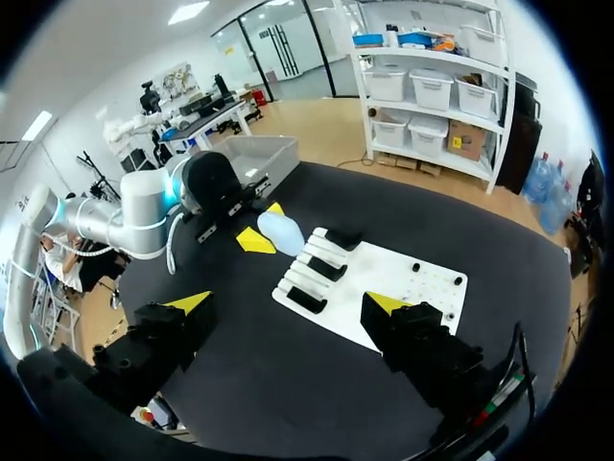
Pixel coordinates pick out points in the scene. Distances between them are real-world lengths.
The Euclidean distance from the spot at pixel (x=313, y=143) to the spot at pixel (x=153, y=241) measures 210.5 centimeters.
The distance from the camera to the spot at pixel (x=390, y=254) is 30.7 centimeters.
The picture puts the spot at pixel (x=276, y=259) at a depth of 37.6 centimeters.
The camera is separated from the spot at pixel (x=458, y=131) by 103.8 centimeters.
